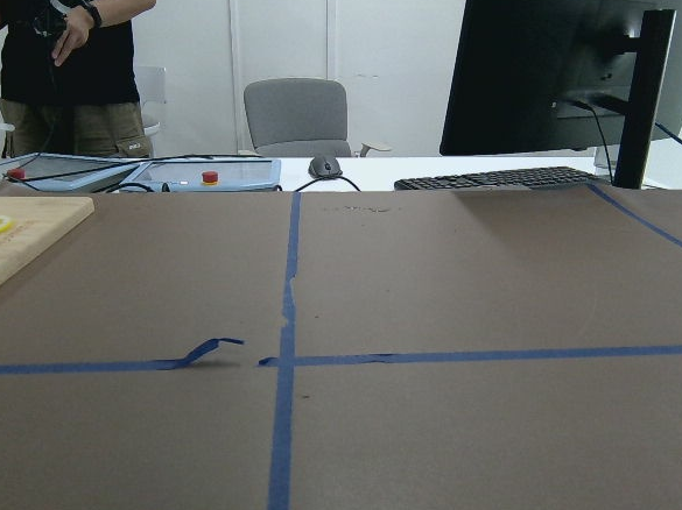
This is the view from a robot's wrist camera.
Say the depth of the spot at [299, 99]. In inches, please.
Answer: It's roughly 85 in from the lens.
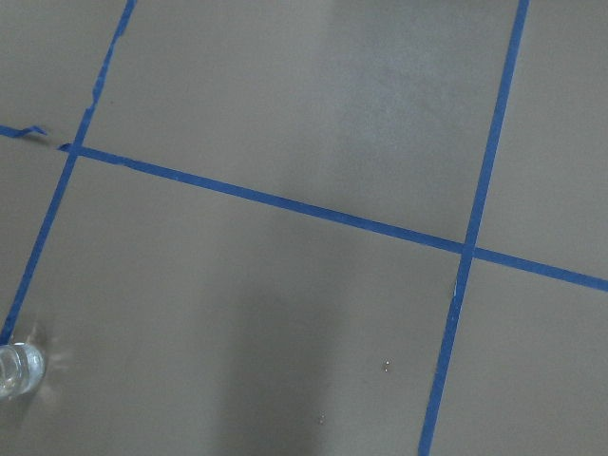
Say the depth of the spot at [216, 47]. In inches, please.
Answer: It's roughly 18 in from the lens.
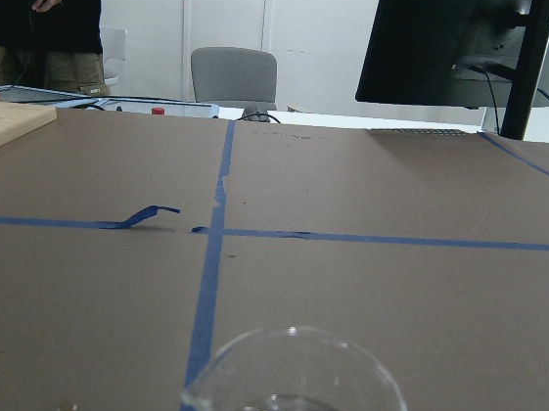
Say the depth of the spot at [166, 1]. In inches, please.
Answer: It's roughly 93 in from the lens.
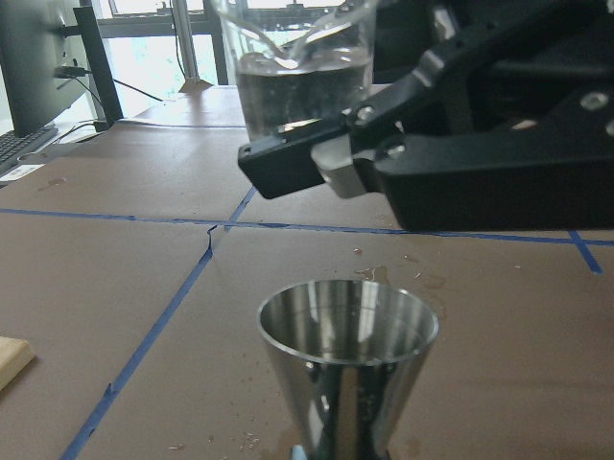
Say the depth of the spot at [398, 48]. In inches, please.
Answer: It's roughly 6 in from the lens.
